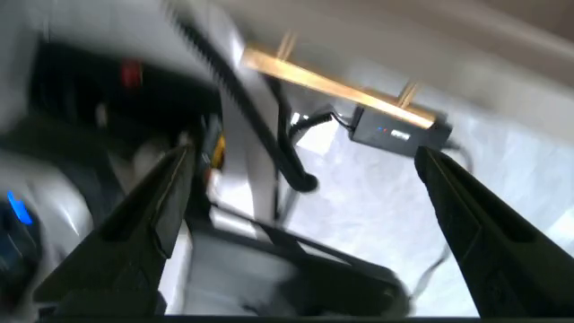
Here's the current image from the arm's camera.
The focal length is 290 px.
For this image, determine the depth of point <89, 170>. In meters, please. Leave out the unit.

0.257

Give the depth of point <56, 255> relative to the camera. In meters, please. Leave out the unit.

0.271

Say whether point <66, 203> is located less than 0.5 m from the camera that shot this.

Yes.

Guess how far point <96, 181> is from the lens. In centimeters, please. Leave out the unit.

25.7

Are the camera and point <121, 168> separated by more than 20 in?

No.

